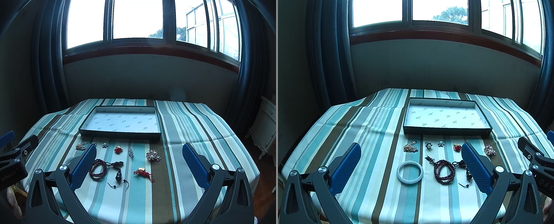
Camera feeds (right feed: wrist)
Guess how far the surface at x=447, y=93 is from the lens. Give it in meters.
0.737 m
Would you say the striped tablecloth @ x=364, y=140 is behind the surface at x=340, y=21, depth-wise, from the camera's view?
No
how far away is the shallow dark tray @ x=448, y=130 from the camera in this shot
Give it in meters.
0.393 m
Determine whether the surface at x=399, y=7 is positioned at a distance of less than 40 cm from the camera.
No
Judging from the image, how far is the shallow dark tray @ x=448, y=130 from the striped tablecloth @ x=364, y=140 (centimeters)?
28.3 cm
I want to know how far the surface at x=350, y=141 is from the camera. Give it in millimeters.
365 mm
